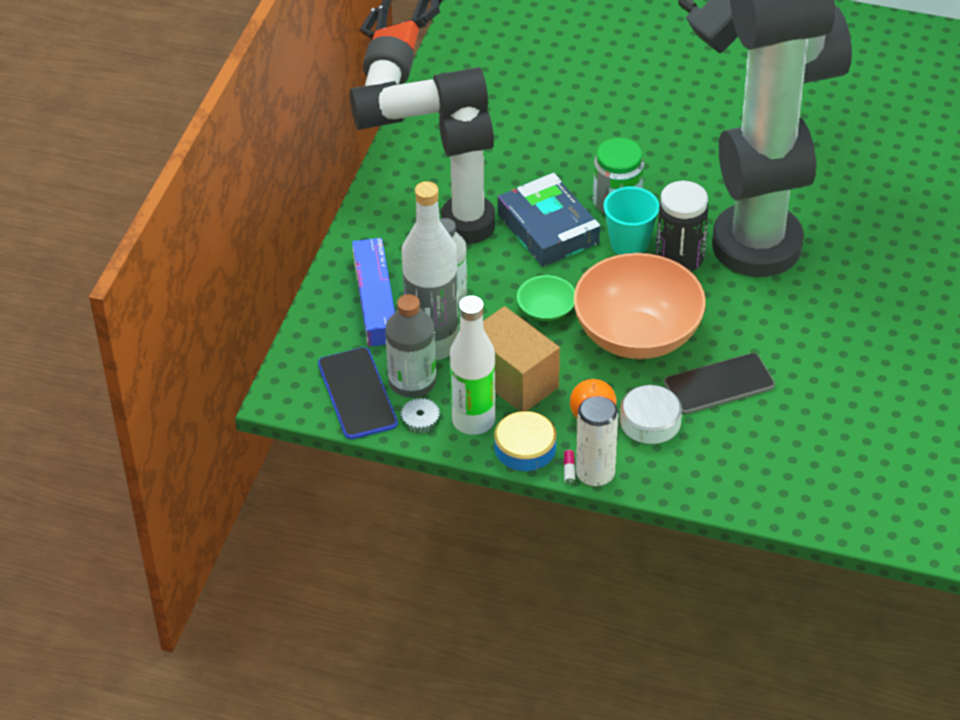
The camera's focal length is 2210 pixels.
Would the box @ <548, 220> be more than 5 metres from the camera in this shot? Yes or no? No.
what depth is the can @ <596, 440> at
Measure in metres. 2.94 metres.
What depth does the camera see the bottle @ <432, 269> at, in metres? 3.04 metres.
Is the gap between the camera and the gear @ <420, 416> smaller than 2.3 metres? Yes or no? No.
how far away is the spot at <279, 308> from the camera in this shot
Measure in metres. 3.78 metres.
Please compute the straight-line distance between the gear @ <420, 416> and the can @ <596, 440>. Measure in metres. 0.28 metres.
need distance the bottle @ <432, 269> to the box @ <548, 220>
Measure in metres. 0.33 metres.
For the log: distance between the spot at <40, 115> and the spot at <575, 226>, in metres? 1.61 metres.
